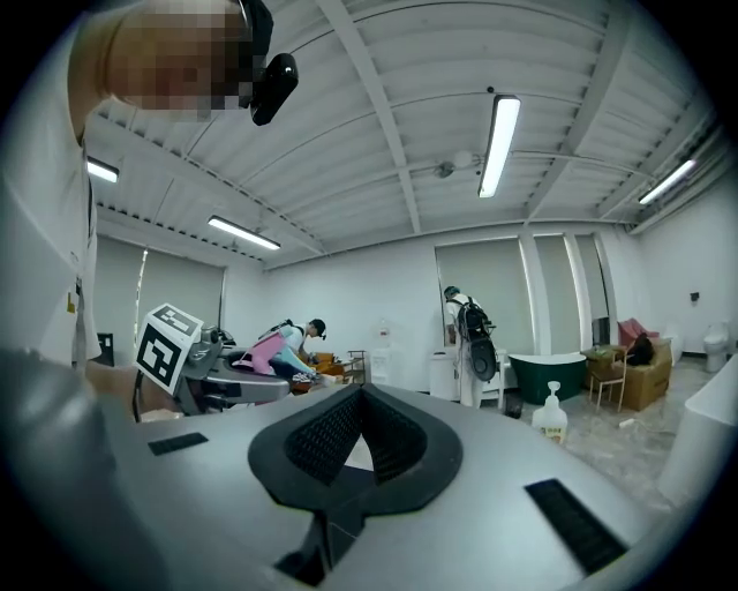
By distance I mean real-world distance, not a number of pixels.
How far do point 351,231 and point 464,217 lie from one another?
6.095 ft

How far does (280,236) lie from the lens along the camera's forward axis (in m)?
2.769

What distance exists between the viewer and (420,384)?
2.503m

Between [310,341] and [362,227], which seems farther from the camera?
[310,341]

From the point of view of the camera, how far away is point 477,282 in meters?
2.494

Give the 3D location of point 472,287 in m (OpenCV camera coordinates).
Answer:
(1.638, -0.119, 2.516)

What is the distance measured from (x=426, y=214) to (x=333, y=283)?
78.33 inches

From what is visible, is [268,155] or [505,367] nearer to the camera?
[268,155]

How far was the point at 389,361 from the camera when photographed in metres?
2.416

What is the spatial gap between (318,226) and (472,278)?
8.511ft

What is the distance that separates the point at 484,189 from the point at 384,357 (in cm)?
241.4

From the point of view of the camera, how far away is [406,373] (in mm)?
2601

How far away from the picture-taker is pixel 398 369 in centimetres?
264.9

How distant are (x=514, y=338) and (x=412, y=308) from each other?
1.708m

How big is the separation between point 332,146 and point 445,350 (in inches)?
107.96

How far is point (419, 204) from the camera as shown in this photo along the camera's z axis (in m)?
2.229

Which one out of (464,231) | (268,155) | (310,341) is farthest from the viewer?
(310,341)

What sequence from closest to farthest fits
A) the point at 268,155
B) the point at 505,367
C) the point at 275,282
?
the point at 268,155 < the point at 505,367 < the point at 275,282

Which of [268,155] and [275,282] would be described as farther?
[275,282]

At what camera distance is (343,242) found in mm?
3077

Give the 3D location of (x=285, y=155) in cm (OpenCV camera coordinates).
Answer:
(-78.7, -133.0, 129.5)

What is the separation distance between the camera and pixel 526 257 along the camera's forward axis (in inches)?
87.04

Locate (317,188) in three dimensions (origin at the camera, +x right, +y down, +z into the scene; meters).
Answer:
(-0.595, -1.250, 1.812)
